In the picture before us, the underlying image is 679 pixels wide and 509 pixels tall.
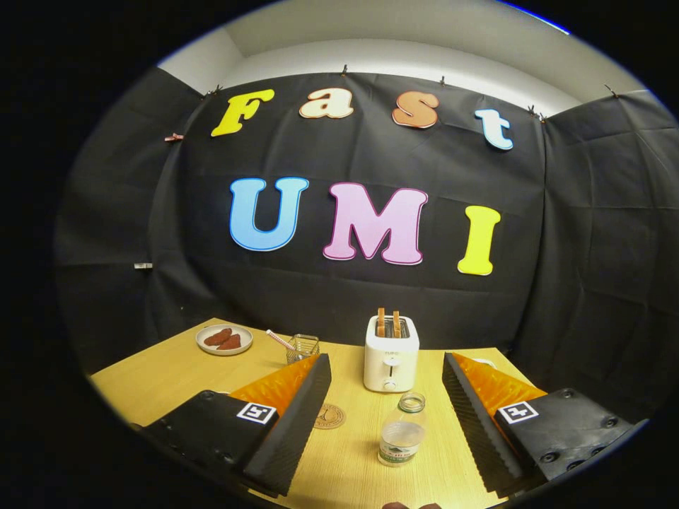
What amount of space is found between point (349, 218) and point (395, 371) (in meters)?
0.570

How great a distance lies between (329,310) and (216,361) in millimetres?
453

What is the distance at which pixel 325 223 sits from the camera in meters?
0.806

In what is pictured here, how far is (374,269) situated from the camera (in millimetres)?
787

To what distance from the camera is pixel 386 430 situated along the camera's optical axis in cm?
23.1

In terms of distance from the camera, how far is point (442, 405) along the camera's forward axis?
390mm

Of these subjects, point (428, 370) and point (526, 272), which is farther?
point (526, 272)

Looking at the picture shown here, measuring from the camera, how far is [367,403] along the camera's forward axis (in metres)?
0.428

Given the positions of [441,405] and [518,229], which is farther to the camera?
[518,229]

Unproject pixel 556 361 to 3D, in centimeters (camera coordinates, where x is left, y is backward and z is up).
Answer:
(-80.8, -49.9, -48.6)

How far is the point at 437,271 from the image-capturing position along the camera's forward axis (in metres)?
0.763

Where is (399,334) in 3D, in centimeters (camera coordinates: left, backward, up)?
(-13.9, -51.3, -22.0)

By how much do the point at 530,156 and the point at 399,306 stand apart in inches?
37.50

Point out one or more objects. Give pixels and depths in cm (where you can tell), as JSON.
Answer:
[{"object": "uncapped bottle", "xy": [402, 430], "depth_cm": 21.4}, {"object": "tabletop", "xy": [165, 374]}, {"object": "white toaster", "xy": [391, 363], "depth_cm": 44.7}]

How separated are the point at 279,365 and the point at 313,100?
1.159 metres

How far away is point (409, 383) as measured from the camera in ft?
1.513

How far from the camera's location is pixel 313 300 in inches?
32.47

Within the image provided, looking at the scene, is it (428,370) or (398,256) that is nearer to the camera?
(428,370)
